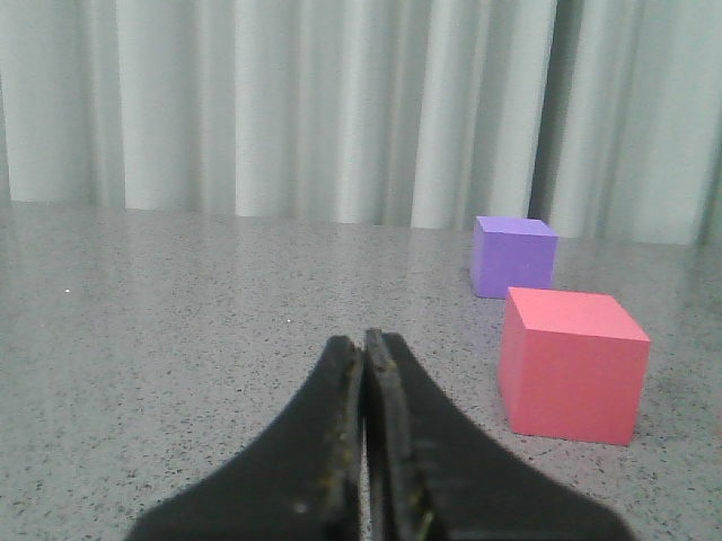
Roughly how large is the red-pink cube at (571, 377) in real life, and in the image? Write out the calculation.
Real span ≈ 8.3 cm
Edges: (565, 437), (581, 292)
Span in pixels = sqrt((581 - 565)^2 + (437 - 292)^2) = 146 px
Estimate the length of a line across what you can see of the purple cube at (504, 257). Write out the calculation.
Real span ≈ 6.8 cm
Edges: (472, 255), (553, 261)
Span in pixels = sqrt((553 - 472)^2 + (261 - 255)^2) = 81 px
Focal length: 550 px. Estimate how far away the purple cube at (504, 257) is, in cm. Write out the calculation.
Depth = focal length * real span / span in pixels = 550 * 6.8 / 81 = 46.2 cm
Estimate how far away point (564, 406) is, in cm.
28.6
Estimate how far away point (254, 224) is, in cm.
68.8
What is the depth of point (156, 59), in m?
0.687
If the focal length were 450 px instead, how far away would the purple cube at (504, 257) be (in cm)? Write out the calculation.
Depth = focal length * real span / span in pixels = 450 * 6.8 / 81 = 37.8 cm
